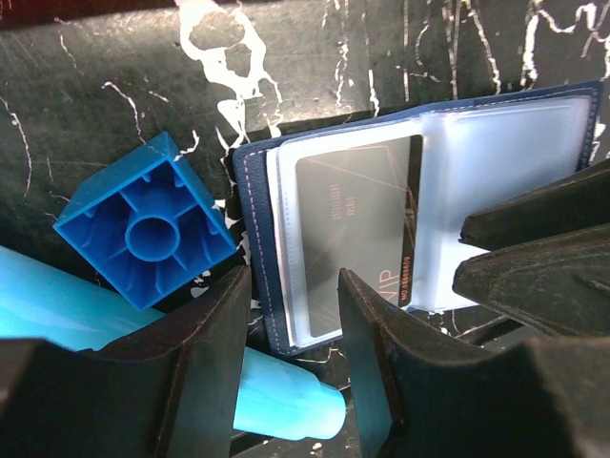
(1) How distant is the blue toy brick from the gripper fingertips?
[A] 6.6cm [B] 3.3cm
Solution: A
